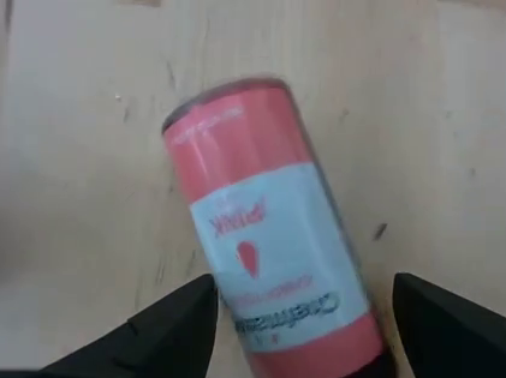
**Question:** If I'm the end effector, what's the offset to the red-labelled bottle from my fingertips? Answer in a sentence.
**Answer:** Using the gripper's own axes, the move from the fingertips to the red-labelled bottle is 0.4 in to the left, 0.7 in up and 1.0 in back.

